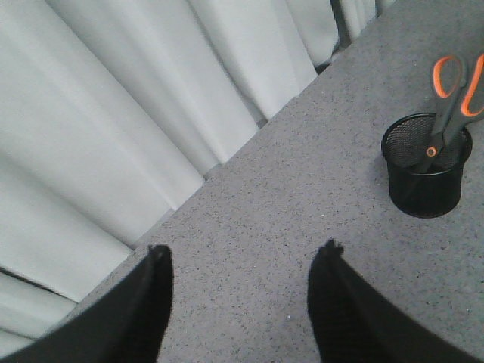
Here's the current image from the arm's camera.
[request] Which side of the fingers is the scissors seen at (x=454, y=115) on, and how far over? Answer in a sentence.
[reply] I'd say 22.9 centimeters to the right.
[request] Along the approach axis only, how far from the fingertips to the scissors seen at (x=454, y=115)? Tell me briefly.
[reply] 29.1 centimeters more.
